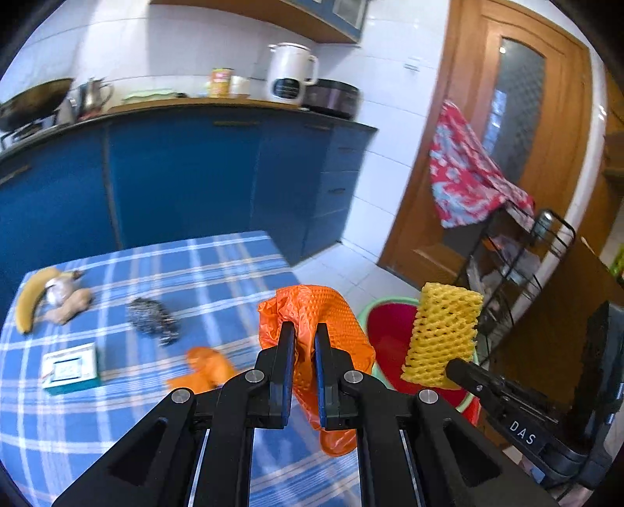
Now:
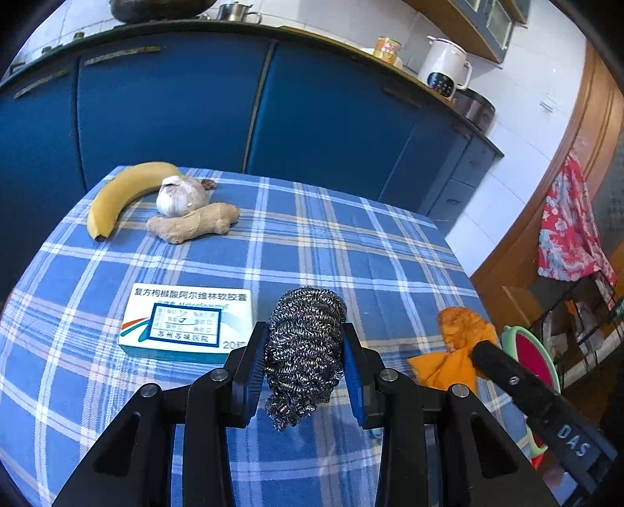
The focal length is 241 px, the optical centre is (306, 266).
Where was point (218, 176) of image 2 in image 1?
[84, 264]
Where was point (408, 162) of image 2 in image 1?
[266, 176]
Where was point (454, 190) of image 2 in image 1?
[333, 180]
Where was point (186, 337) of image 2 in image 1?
[68, 376]
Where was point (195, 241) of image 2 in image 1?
[72, 319]
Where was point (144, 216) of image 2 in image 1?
[45, 310]
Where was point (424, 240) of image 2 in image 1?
[244, 257]
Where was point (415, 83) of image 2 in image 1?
[246, 104]
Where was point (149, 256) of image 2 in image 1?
[52, 336]
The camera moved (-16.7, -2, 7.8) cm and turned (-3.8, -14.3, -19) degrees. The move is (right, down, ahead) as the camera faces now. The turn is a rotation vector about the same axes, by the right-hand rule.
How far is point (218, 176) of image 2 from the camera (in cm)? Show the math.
Same point in image 1: (84, 264)
Lens distortion: too large to triangulate
Depth ≈ 29.8 cm
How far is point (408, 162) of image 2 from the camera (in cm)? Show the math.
Same point in image 1: (266, 176)
Lens distortion: too large to triangulate
Depth ≈ 70.4 cm
